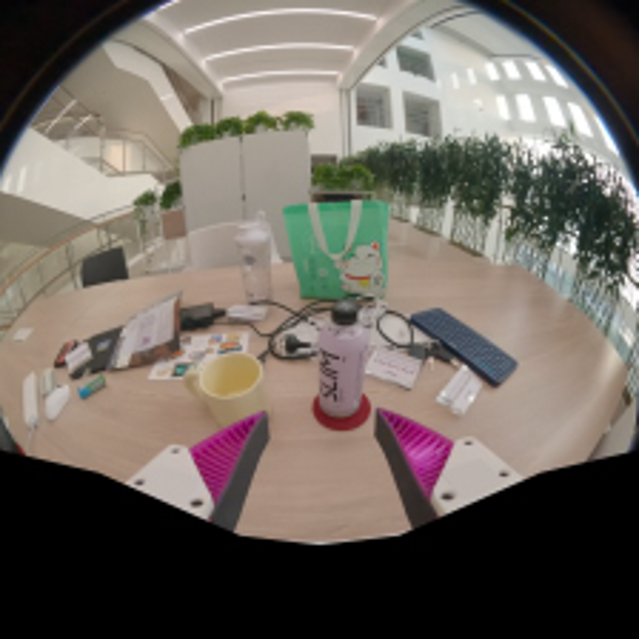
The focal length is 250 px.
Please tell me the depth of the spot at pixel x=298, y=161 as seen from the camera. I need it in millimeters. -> Its depth is about 2341 mm.
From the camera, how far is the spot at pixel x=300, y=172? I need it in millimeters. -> 2409 mm from the camera.
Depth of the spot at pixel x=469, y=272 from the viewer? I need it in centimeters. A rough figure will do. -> Around 91 cm.
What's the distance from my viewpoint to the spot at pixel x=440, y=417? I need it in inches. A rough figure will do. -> The camera is 13 in from the spot at pixel x=440, y=417.
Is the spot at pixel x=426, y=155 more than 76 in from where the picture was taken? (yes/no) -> yes
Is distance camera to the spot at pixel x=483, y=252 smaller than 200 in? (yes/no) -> yes
